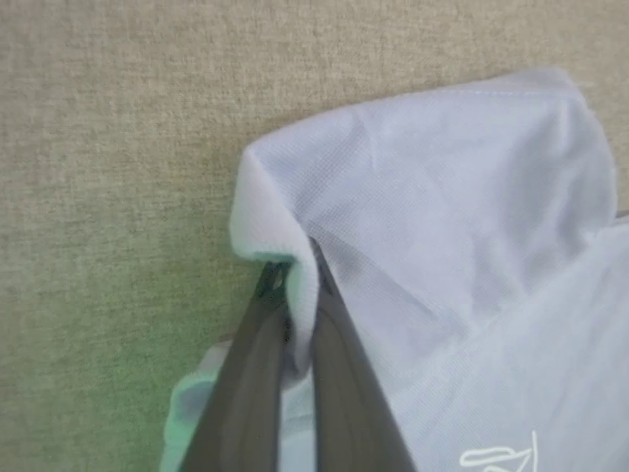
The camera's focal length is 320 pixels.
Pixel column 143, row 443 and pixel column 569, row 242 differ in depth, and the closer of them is pixel column 143, row 443.
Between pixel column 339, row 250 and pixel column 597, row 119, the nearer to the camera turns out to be pixel column 339, row 250.
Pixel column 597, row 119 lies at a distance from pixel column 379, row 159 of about 9.4 cm.
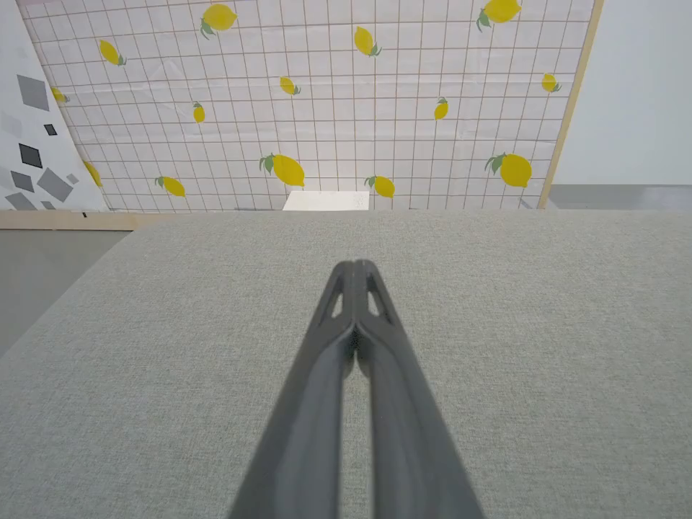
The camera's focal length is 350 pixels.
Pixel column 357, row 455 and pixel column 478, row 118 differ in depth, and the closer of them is pixel column 357, row 455.
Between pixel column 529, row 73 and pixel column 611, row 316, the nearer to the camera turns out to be pixel column 611, row 316.
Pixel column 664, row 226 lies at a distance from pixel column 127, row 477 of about 55.6 cm.
